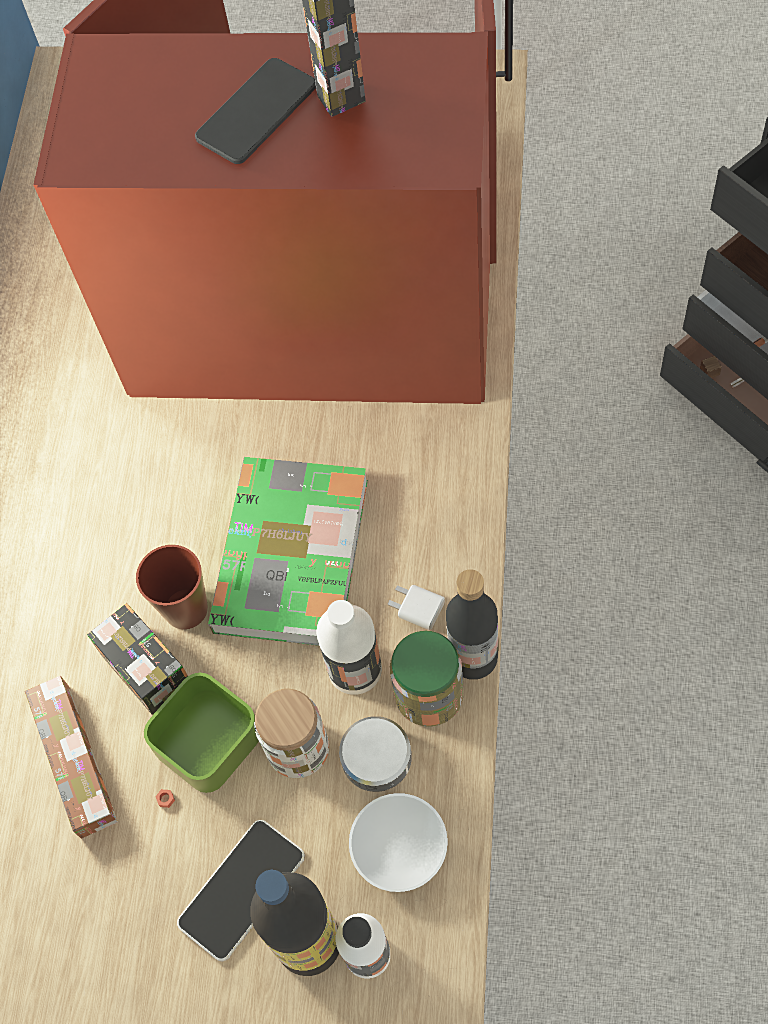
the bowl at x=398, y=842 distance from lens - 5.5 ft
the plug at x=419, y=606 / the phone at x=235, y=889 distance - 1.3 ft
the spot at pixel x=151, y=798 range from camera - 5.7 ft
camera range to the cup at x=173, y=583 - 6.0 ft
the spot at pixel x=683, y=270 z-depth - 9.7 ft
